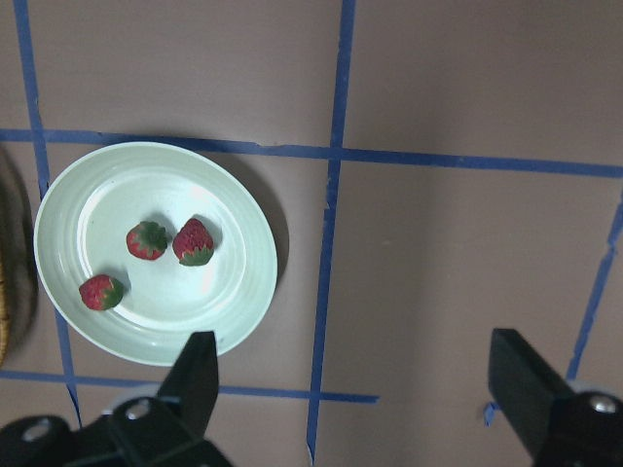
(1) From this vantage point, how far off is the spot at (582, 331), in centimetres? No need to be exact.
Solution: 41 centimetres
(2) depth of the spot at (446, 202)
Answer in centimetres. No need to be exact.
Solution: 37 centimetres
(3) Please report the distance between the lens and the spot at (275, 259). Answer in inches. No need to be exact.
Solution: 14 inches
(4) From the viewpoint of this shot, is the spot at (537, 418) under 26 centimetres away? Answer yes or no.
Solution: Yes
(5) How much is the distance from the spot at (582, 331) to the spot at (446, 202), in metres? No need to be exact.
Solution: 0.18 metres
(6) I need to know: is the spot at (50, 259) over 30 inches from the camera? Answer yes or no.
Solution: No
